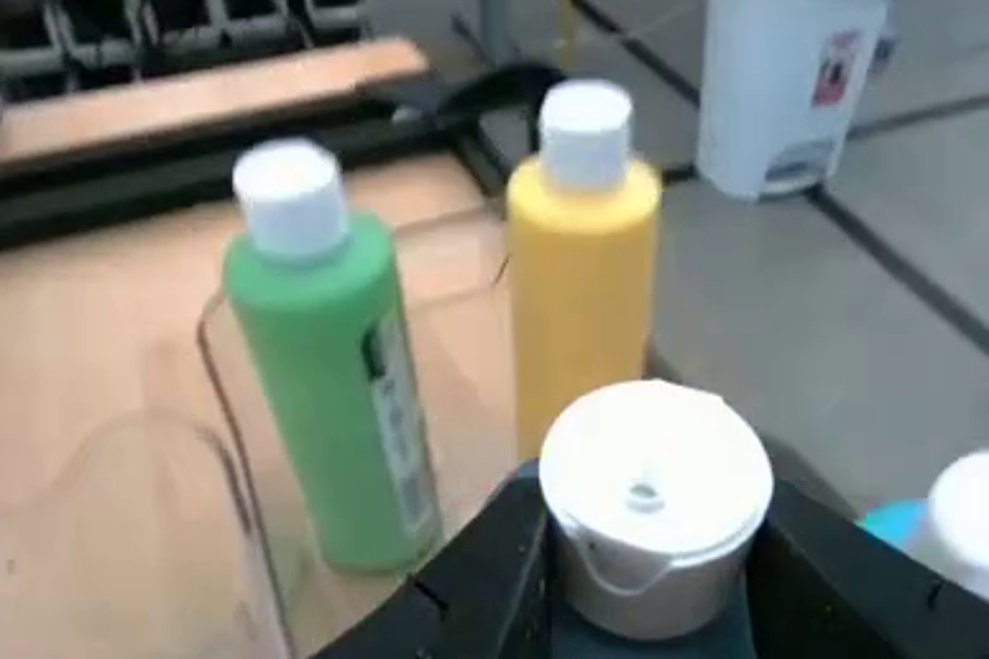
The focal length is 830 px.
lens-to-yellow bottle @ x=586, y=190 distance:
25.5 centimeters
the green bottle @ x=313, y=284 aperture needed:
4.5 centimeters
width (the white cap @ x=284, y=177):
2.6 centimeters
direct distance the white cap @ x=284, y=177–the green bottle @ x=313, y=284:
3.0 centimeters
